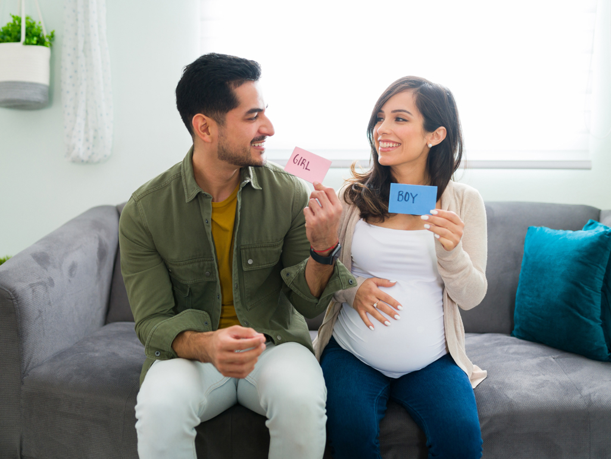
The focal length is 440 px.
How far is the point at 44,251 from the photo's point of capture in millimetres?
1565

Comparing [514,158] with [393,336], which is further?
[514,158]

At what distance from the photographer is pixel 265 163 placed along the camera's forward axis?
142 centimetres

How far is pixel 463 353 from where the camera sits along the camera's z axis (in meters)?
1.31

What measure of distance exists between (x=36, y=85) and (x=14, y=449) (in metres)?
1.54

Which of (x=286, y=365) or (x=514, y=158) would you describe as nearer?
(x=286, y=365)

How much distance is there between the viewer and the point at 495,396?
127 cm

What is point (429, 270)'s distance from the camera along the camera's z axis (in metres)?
1.31

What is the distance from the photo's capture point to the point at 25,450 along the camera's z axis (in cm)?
137

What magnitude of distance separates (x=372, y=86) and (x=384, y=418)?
1519 mm

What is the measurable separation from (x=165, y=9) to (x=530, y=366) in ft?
7.12

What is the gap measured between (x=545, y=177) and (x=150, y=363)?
1.91 meters

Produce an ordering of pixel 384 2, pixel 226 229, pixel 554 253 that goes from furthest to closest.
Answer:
pixel 384 2 → pixel 554 253 → pixel 226 229

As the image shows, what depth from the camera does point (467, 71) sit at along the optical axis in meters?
2.09

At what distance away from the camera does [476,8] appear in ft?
6.75

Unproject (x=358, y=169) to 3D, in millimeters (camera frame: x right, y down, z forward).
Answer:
(210, -238, 1762)

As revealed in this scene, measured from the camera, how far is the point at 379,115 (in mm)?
1421

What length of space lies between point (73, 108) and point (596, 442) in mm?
2407

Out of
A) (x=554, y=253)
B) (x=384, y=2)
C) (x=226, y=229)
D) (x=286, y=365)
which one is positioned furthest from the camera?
(x=384, y=2)

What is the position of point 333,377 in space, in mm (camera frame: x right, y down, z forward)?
(77, 402, 1209)

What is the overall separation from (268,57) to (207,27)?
327mm

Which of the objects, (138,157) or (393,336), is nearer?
(393,336)

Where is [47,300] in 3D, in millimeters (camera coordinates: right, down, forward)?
(-857, 237, 1474)
